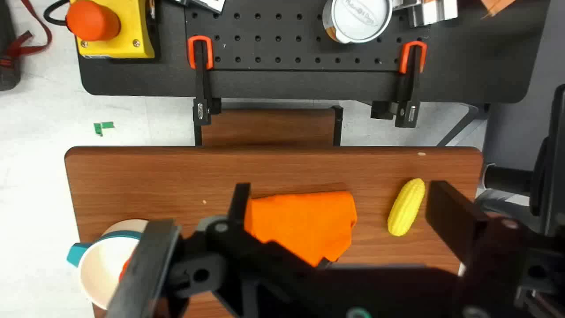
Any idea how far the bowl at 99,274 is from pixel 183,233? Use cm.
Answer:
13.4 centimetres
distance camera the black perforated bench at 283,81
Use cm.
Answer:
44.0 centimetres
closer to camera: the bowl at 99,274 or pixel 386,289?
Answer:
pixel 386,289
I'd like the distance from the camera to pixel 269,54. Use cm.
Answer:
42.2 centimetres
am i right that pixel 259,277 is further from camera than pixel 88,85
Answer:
nope
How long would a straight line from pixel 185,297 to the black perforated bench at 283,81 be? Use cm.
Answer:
36.3 centimetres
